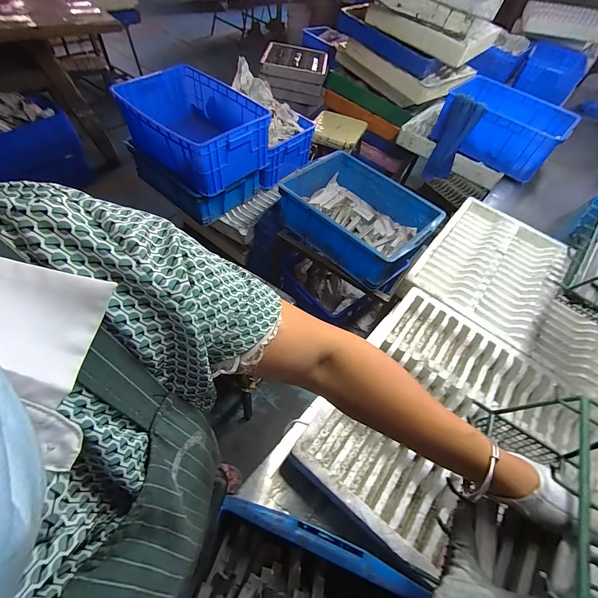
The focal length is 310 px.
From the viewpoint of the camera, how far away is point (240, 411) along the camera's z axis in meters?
1.278

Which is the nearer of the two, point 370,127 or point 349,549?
point 349,549

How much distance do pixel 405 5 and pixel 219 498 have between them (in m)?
1.918

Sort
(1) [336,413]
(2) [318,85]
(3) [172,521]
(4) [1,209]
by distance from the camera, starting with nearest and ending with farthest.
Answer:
(4) [1,209] → (3) [172,521] → (1) [336,413] → (2) [318,85]

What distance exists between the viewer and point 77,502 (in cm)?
18.9

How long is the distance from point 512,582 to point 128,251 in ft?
1.445

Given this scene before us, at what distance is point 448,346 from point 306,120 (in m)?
1.192

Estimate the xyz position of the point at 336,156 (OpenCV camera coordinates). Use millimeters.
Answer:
(144, -550, 1163)

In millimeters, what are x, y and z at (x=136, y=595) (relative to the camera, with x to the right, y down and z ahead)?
(-109, 198, 211)

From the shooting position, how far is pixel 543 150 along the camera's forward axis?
1.252 metres

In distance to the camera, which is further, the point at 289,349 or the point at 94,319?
the point at 289,349

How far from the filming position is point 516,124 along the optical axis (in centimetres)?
123.7

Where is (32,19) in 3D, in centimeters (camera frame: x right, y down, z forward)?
(-129.6, -135.9, 145.7)

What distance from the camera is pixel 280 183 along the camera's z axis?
3.438 feet

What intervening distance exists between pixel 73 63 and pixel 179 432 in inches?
104.77

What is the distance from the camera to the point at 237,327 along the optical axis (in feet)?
0.823

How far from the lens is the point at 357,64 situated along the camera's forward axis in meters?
1.590

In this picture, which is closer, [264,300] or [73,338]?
[73,338]

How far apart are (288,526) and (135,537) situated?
31.1 centimetres

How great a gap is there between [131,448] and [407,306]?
761mm

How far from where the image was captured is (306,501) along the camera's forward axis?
611 millimetres

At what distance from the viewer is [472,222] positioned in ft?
3.575

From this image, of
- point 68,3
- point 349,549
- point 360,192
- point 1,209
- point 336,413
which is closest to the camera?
point 1,209
